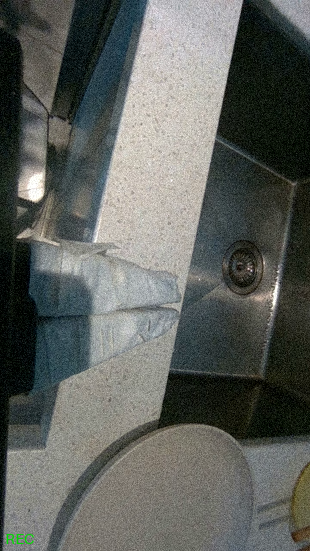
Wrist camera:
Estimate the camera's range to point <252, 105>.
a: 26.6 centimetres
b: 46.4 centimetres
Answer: b
